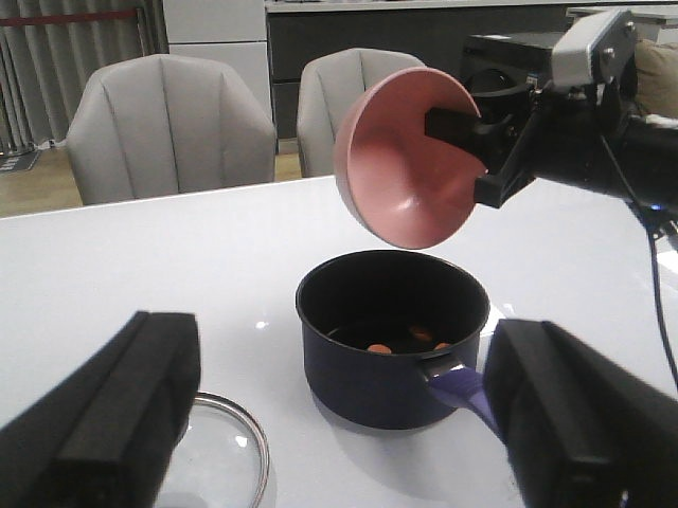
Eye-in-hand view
Range to the spot at (101, 316)? About 58.7 centimeters from the camera.
In three-dimensional space, how far apart are the spot at (10, 228) and the spot at (85, 366)? Estimated: 84.3 centimeters.
Is the separation between the spot at (495, 365) and the camera under 4 centimeters? Write 1 for yes and 0 for no. 0
If I'm looking through this camera, how far away is the spot at (402, 487)? It's 38.5 centimeters away.
The spot at (317, 148) is how far from the camera? Estimated at 132.9 centimeters.
Looking at this photo, what's the depth of the spot at (10, 228)? Its depth is about 79.4 centimeters.
